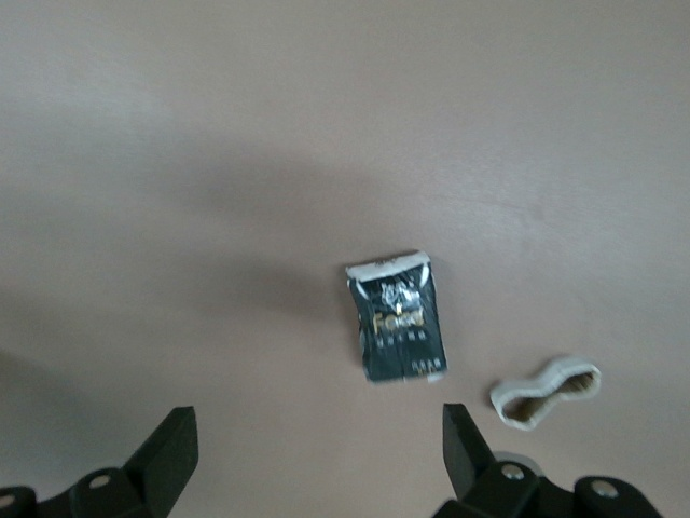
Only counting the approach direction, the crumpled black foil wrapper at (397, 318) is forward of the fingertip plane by 85 millimetres.
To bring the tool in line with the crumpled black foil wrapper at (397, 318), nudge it right.
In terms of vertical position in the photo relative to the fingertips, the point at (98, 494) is further down.
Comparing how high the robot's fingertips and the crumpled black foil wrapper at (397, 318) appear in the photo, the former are lower.
